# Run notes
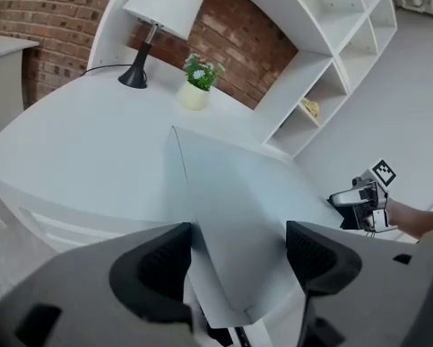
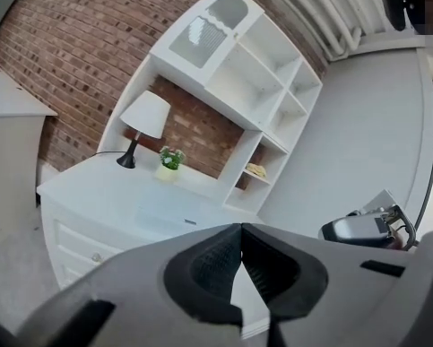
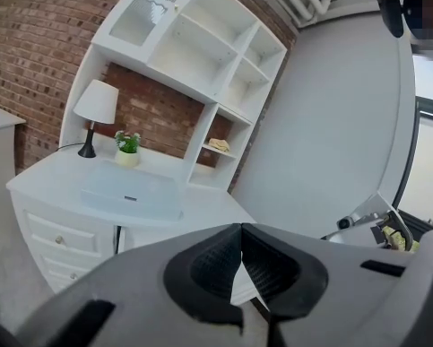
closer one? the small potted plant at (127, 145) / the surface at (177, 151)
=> Comparing how far the small potted plant at (127, 145) and the surface at (177, 151) are from the camera, the nearer is the small potted plant at (127, 145).
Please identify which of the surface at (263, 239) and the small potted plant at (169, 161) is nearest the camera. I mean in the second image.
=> When the surface at (263, 239) and the small potted plant at (169, 161) are compared by distance to the camera, the closer is the surface at (263, 239).
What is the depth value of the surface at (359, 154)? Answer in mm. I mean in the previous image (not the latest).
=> The surface at (359, 154) sits 631 millimetres from the camera.
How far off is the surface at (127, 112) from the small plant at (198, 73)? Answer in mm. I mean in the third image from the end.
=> The actual distance between the small plant at (198, 73) and the surface at (127, 112) is close to 242 millimetres.
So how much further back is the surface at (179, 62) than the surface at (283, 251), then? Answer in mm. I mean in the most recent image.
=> Relative to the camera, the surface at (179, 62) is deeper than the surface at (283, 251) by 642 millimetres.
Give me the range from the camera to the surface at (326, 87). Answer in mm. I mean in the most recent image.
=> Seen from the camera, the surface at (326, 87) lies at a depth of 673 millimetres.
